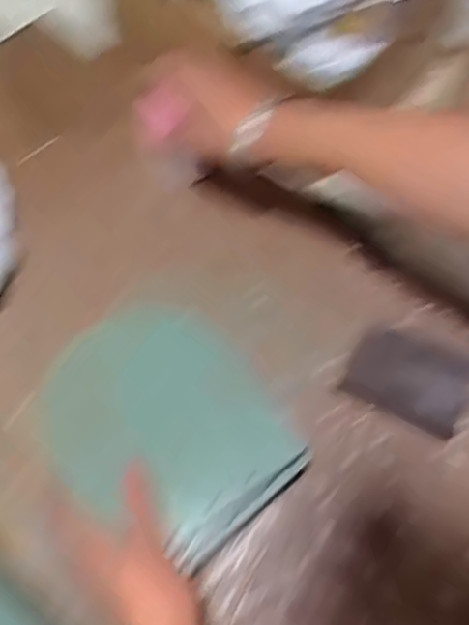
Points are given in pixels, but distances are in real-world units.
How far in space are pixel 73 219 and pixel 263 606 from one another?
1.759 ft

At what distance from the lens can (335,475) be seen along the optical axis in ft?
1.60

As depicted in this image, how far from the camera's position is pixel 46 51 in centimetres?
70.8

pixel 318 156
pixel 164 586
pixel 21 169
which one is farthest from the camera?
pixel 21 169

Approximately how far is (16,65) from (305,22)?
347 millimetres

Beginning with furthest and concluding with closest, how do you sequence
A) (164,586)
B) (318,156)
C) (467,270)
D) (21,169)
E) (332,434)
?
1. (21,169)
2. (467,270)
3. (332,434)
4. (318,156)
5. (164,586)

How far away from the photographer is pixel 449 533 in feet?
1.54

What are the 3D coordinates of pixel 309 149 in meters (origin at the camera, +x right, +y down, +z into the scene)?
(0.053, -0.116, 0.446)

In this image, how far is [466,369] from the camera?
0.52 meters

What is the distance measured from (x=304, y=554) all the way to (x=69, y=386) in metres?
0.22

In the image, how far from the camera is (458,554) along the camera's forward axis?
1.518 feet

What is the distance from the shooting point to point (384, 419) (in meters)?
0.51

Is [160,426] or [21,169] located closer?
[160,426]

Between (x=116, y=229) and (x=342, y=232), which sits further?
(x=116, y=229)

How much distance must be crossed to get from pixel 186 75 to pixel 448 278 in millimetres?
292

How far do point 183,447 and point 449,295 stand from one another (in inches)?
10.81

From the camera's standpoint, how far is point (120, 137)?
736 millimetres

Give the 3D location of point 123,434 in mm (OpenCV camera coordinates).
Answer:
(-86, 94, 479)

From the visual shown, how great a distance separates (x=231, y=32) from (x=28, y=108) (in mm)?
267

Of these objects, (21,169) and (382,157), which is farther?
(21,169)

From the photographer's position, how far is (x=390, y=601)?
0.45 metres

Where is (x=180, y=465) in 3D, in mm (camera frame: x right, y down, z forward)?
(-42, 118, 483)

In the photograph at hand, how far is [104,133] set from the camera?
0.74 m
